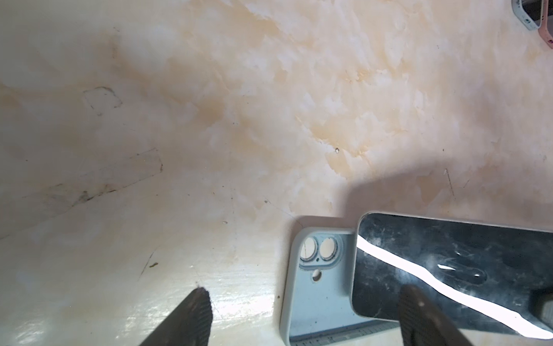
Prompt: Let me know whether the spot at (x=63, y=210) is farther from the camera than 200 mm.
Response: No

Prompt: For this image, determine the depth of the spot at (x=134, y=108). (in millimetres)
Response: 137

Prompt: Find the depth of the spot at (x=153, y=148). (in millimetres)
Response: 141

Prompt: Range to the spot at (x=128, y=47), in millimetres?
Response: 135

Prompt: Need depth of the spot at (x=318, y=194) from the camera. (in millimetres)
Response: 185

